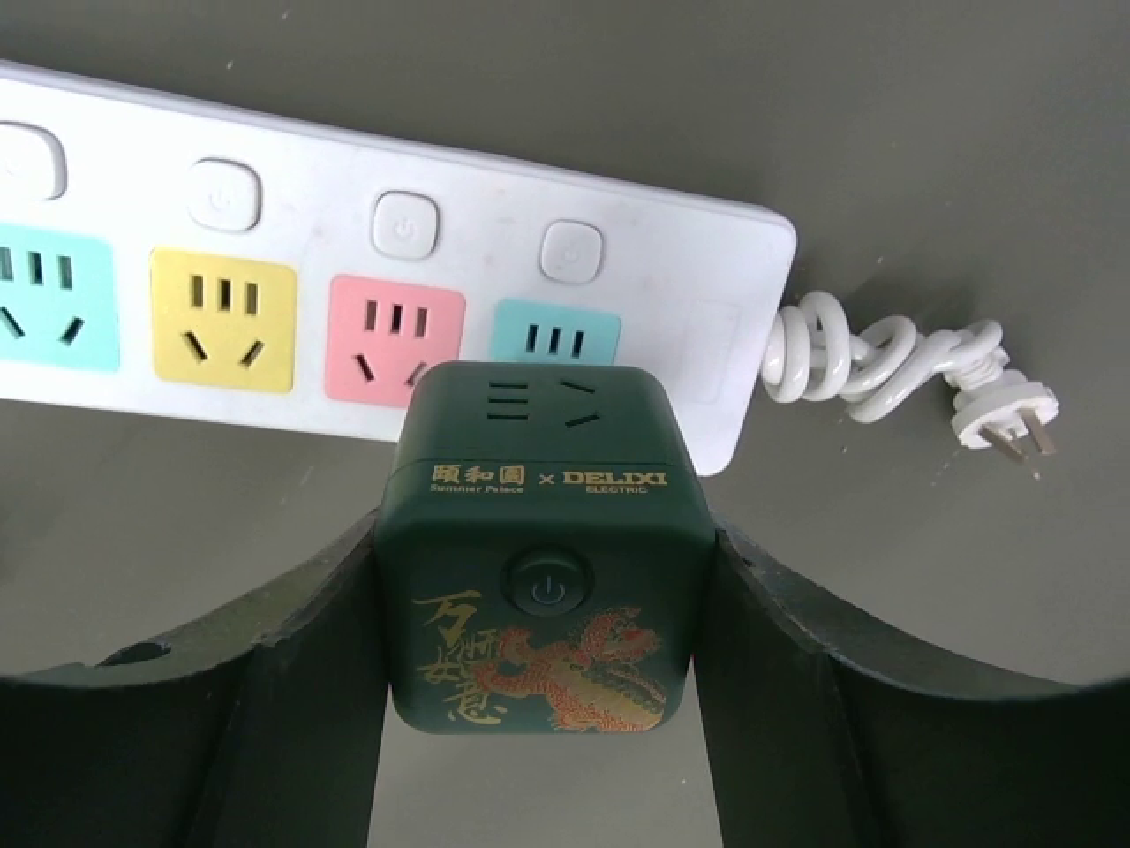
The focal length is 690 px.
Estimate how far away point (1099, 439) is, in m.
0.26
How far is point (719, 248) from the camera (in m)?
0.18
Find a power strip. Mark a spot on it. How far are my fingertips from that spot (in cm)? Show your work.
Where the fingertips would meet: at (547, 524), depth ~ 14.9 cm
Power strip: at (214, 264), depth ~ 16.4 cm
Ahead = object depth - fingertip depth = 16.4 - 14.9 = 1.5 cm
Right of the fingertips ~ -8.0 cm
Down from the fingertips ~ -6.0 cm
Straight-line distance = sqrt(ahead**2 + right**2 + down**2) = sqrt(1.5**2 + (-8.0)**2 + (-6.0)**2) = 10.1 cm
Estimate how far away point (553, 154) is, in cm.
19.2
